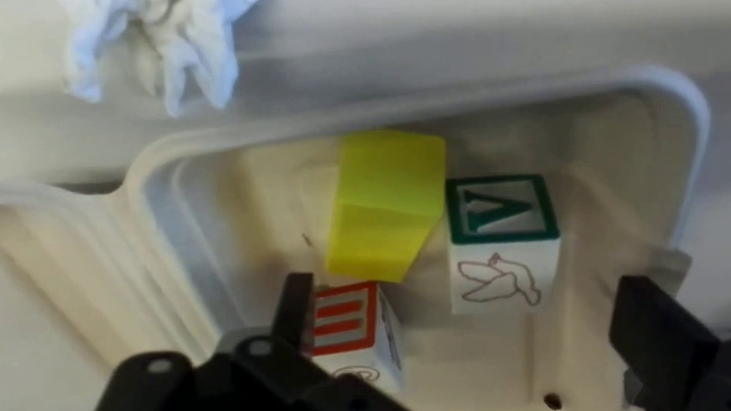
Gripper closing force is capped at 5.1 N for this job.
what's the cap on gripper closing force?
5.1 N

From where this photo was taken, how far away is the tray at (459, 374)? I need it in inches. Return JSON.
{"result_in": 9.9}

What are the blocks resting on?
They're sitting in a pale, off-white tray with raised, rounded edges.

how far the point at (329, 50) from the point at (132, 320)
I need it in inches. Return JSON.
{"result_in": 4.8}

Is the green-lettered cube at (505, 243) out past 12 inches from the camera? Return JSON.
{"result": false}

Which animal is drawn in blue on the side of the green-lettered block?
The drawing is a reddish-brown bird, not blue

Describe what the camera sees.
Black gripper fingers reach over a pale tray holding a yellow block and two letter blocks, with a crumpled white piece of material at the upper left.

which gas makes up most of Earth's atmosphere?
Nitrogen

